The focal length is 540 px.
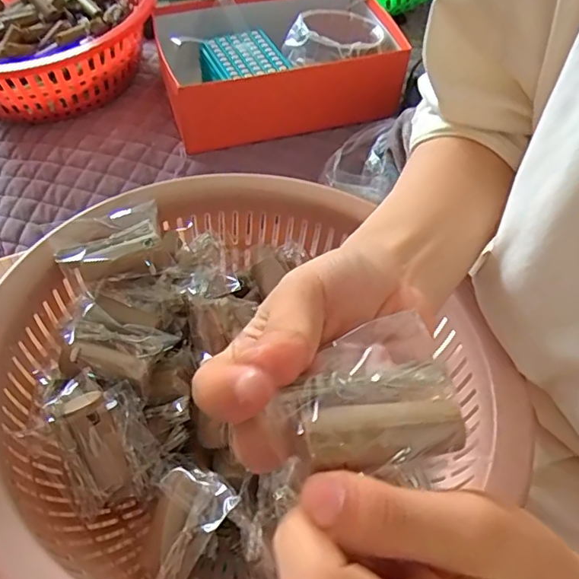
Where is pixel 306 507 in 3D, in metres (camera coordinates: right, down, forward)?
(0.004, 0.060, 0.150)

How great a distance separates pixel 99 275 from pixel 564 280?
0.247m

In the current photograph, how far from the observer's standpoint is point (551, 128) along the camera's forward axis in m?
0.244

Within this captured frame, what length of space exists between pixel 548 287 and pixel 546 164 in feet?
0.180

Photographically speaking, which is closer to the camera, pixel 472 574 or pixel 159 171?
pixel 472 574

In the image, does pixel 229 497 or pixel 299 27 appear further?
pixel 299 27

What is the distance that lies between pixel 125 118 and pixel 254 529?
0.593 metres

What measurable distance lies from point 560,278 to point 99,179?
1.795ft

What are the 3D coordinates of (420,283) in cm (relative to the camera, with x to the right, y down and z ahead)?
(5.7, -0.3, 24.4)

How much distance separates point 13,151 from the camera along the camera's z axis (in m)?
0.695

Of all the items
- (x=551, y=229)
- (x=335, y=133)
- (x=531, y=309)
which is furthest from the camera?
(x=335, y=133)

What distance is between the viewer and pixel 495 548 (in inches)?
6.03

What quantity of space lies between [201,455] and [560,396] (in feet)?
0.643

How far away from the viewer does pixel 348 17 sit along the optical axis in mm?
751

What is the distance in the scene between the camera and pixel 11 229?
62.8 centimetres

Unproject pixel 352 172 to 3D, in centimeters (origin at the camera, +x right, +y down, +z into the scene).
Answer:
(7.5, -14.2, 65.7)

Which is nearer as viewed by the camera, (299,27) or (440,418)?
(440,418)

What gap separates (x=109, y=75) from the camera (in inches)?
27.44

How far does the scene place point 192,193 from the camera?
367 mm

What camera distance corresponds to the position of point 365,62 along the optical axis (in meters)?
0.674

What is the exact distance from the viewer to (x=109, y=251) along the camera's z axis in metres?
0.321

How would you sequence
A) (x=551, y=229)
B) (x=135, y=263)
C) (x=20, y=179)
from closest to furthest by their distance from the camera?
(x=551, y=229) → (x=135, y=263) → (x=20, y=179)

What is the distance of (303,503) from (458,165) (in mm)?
220
